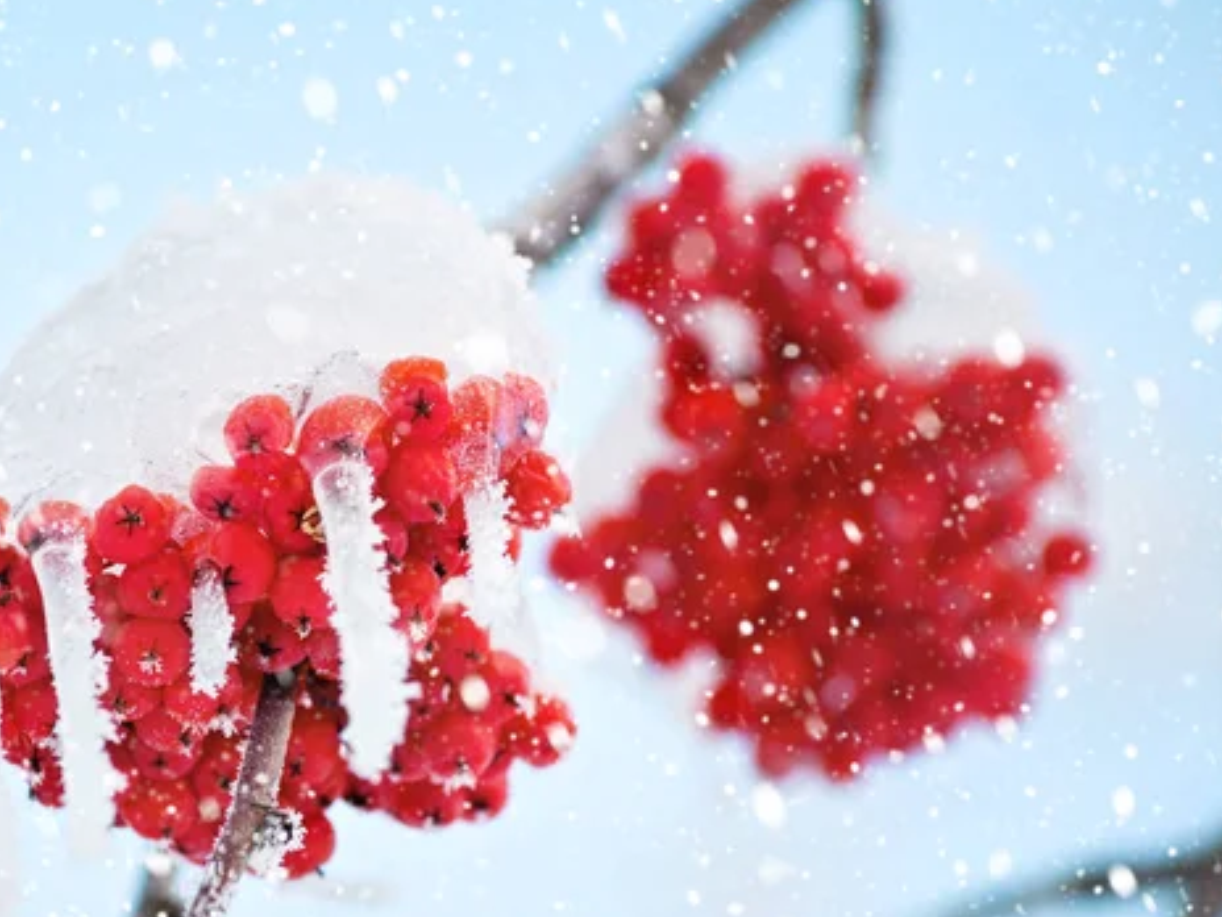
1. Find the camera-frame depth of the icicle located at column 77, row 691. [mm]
Somewhere near 225 mm.
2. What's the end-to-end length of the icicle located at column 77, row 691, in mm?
About 36 mm.
